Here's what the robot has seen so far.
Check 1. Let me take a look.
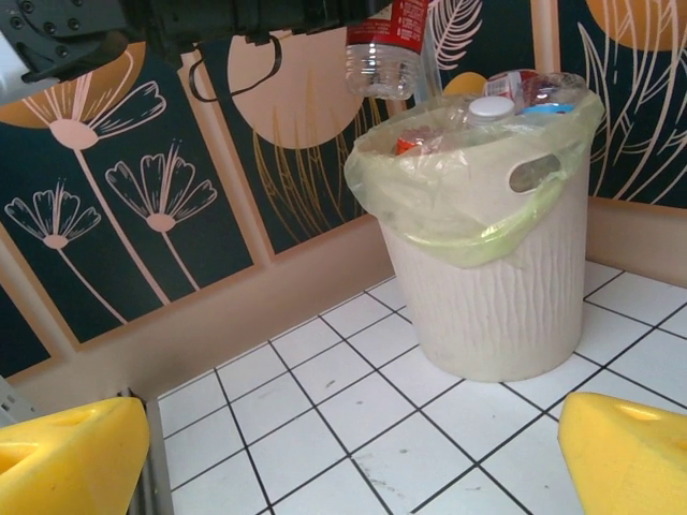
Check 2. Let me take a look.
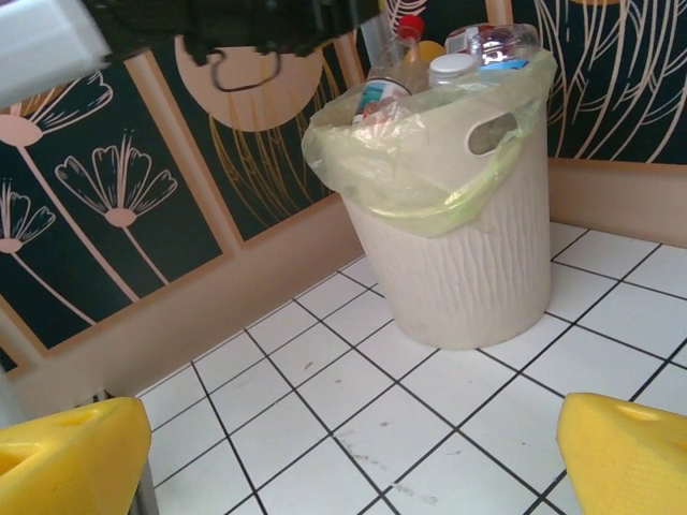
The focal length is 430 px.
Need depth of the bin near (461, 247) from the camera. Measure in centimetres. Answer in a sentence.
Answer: The z-distance from the camera to the bin near (461, 247) is 42.8 cm.
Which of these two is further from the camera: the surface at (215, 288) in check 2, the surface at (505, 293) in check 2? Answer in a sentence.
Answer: Of the surface at (215, 288) in check 2 and the surface at (505, 293) in check 2, the more remote from the camera is the surface at (215, 288) in check 2.
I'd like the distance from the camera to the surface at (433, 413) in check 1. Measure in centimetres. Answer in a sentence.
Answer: The camera is separated from the surface at (433, 413) in check 1 by 50.3 cm.
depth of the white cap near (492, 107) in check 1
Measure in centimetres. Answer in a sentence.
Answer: The picture puts the white cap near (492, 107) in check 1 at a depth of 36.8 cm.
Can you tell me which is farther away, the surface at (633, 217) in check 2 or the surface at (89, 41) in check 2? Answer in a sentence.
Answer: Between the surface at (633, 217) in check 2 and the surface at (89, 41) in check 2, the one lying at greater depth is the surface at (633, 217) in check 2.
